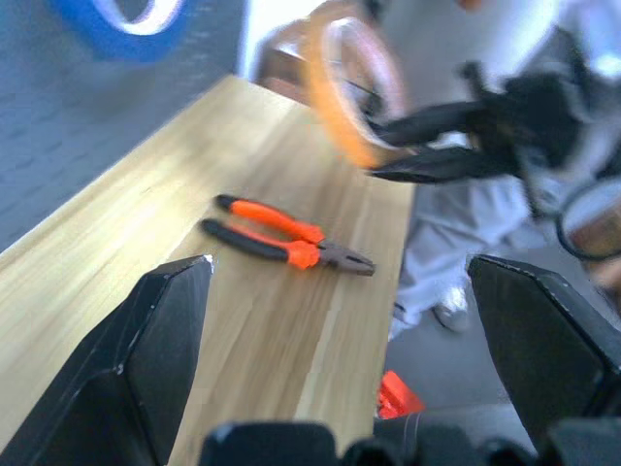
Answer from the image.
### At which pixel can you see the orange-and-black pliers, and how far away, in mm? It may not be in the frame, in which case answer "NOT_FOUND".
[286, 244], 327 millimeters

### How far from the camera would you say the point at [49, 113] is (mm)? Tell me briefly.
About 283 millimeters.

### Which of the two, the point at [158, 161] or the point at [218, 350], is further from the camera? Answer in a sentence.
I think the point at [158, 161].

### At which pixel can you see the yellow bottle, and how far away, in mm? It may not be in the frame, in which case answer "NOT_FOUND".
NOT_FOUND

